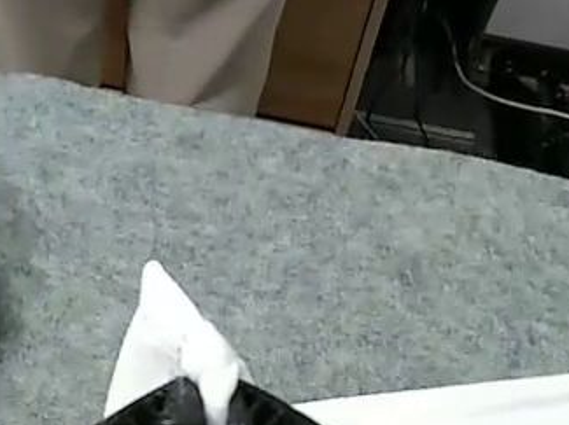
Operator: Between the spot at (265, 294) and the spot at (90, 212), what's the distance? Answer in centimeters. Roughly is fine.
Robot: 7
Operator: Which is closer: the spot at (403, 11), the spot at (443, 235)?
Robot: spot at (443, 235)
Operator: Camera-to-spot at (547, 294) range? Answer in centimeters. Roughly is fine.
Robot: 27
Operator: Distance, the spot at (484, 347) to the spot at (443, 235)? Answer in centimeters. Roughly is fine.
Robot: 5
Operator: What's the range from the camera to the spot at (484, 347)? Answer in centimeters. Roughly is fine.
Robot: 26
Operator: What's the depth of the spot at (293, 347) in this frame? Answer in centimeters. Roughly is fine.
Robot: 25
